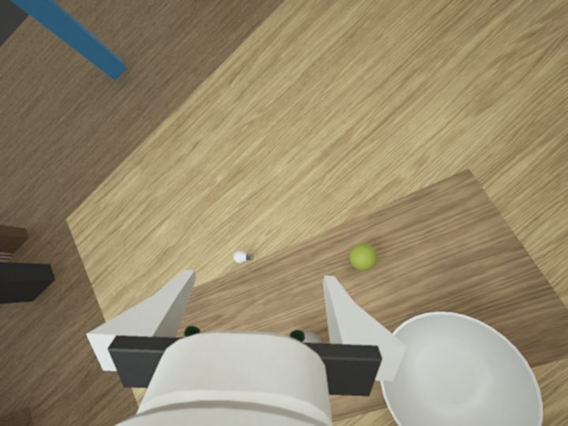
* **range to the ball at (363, 257):** 0.388 metres
* **range to the bowl at (461, 376):** 0.350 metres
* **range to the bulb at (242, 256):** 0.478 metres
